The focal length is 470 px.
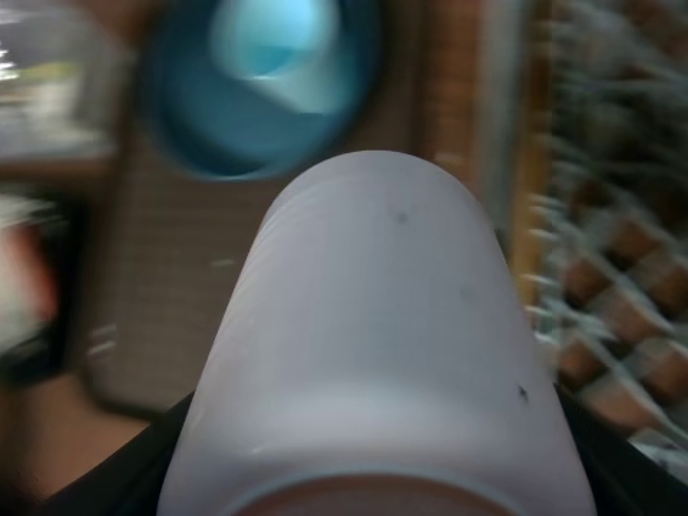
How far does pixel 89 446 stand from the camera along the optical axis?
0.071 m

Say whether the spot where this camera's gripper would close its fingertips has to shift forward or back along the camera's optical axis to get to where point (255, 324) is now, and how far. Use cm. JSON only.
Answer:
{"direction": "back", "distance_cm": 1.7}

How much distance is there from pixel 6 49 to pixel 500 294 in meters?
0.602

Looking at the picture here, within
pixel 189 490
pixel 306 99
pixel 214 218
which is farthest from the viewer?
pixel 214 218

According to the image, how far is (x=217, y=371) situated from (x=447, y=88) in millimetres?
331

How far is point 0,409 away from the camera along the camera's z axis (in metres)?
0.477

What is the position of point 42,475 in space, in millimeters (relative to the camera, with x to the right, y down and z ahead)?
(-40, 29, 63)

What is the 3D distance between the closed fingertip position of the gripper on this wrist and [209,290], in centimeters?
33.2

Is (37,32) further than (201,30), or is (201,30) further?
(37,32)

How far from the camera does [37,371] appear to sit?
1.508 ft

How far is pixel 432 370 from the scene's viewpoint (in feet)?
0.208

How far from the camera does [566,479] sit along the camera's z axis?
63 mm

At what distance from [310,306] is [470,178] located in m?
0.291

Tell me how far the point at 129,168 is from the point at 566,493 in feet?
1.555

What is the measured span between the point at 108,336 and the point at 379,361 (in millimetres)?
438

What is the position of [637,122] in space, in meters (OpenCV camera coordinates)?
(0.191, -0.088, 0.293)

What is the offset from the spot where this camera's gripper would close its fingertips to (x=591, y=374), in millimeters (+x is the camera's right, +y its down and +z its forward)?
(155, 41, 196)

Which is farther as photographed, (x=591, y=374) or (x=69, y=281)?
(x=69, y=281)

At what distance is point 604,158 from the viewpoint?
299 millimetres

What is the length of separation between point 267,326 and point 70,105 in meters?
0.430

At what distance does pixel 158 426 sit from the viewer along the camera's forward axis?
3.51 inches

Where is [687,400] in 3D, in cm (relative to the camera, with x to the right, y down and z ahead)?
(20.3, 8.4, 26.5)

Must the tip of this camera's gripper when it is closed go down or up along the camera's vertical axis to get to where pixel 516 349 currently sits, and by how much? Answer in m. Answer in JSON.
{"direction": "up", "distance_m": 0.020}

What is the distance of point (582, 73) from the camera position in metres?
0.309

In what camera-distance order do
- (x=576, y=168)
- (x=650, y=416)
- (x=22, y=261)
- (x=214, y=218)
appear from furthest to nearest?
(x=22, y=261), (x=214, y=218), (x=576, y=168), (x=650, y=416)

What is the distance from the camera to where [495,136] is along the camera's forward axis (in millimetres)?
336

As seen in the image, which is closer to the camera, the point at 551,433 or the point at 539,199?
the point at 551,433
